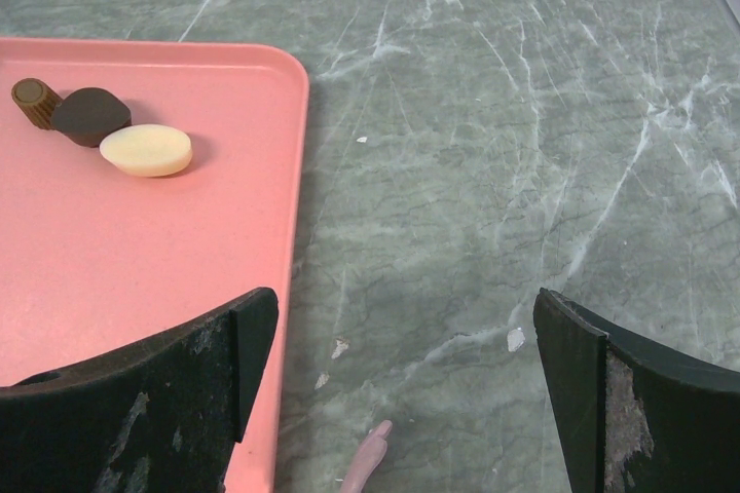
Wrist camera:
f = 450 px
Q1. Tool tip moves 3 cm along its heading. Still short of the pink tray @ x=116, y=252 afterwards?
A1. Yes

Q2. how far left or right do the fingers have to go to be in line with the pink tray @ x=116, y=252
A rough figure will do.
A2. 14 cm to the left

